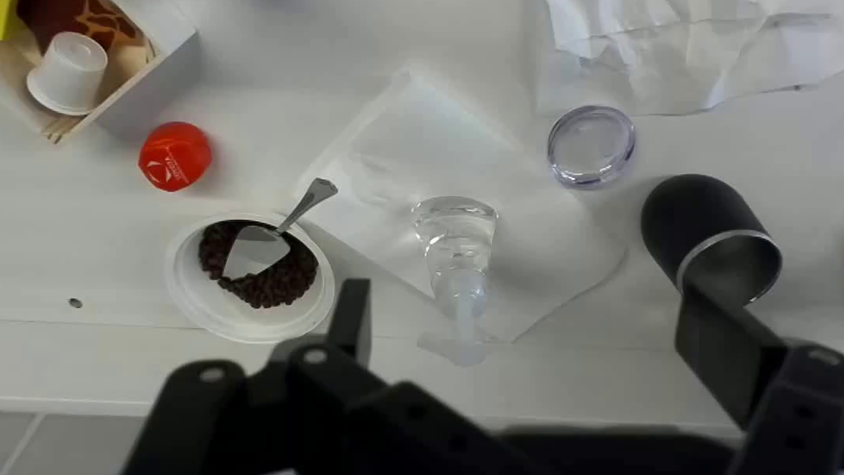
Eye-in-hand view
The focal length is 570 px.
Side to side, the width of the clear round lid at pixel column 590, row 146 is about 8 centimetres.
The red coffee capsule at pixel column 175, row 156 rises 5 centimetres from the work surface.
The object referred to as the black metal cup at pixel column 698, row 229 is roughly 12 centimetres long.
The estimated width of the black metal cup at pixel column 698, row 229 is 8 centimetres.
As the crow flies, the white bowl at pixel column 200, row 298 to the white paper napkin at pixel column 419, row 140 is 26 centimetres.
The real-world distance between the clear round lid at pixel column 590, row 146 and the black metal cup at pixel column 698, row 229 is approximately 11 centimetres.
